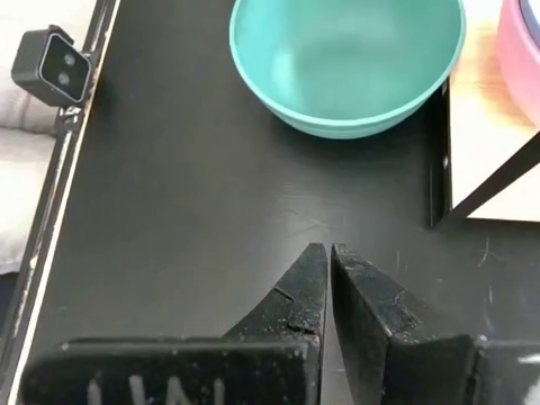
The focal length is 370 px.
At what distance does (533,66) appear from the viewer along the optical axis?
0.519 ft

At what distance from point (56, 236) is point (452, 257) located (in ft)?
0.980

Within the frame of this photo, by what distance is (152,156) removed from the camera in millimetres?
303

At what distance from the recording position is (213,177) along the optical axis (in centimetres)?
28.8

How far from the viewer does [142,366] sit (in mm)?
35

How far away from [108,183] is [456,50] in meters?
0.269

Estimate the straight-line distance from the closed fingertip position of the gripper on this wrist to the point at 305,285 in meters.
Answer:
0.034

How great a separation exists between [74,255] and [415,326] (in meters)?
0.292

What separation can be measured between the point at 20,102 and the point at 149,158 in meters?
0.373

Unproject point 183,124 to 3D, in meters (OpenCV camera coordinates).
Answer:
(-0.070, -0.064, 0.306)

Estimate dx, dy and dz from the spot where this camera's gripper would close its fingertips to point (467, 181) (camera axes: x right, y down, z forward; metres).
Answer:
(0.100, -0.032, 0.103)

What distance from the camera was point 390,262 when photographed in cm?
24.5

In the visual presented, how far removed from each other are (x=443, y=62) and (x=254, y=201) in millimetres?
159

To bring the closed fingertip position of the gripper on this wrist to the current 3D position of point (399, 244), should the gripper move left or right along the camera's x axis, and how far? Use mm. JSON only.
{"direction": "right", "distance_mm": 71}

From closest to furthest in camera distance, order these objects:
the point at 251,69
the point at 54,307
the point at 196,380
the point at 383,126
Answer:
1. the point at 196,380
2. the point at 383,126
3. the point at 251,69
4. the point at 54,307

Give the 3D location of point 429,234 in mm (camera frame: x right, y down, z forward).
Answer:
(110, 22, 245)

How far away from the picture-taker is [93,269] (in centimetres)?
28.7

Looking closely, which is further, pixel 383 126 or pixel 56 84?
pixel 56 84

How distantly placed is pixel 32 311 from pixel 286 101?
0.251 metres

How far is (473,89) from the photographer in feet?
0.739

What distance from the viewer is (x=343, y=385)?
230mm

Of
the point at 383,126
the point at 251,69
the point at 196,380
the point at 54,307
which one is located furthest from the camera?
the point at 54,307

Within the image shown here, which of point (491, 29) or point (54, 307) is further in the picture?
point (54, 307)

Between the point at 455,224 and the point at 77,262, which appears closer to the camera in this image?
the point at 455,224

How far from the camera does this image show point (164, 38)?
1.095ft

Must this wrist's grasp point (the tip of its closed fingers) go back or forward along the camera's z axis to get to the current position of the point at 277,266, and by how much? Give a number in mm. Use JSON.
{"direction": "forward", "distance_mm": 152}

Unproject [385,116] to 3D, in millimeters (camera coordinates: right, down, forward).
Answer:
(66, -49, 203)
